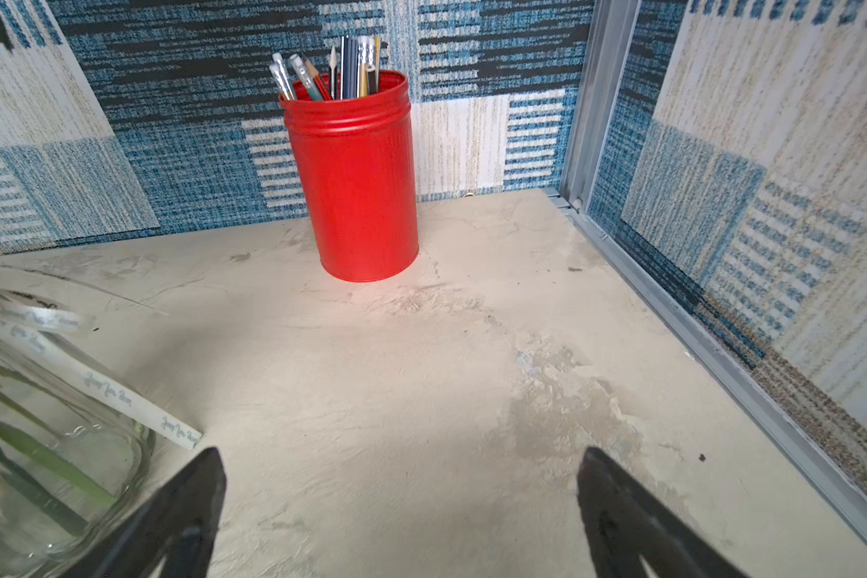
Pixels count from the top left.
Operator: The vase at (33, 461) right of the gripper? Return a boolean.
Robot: false
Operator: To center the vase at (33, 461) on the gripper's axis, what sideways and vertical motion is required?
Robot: left: 17.5 cm; down: 5.5 cm
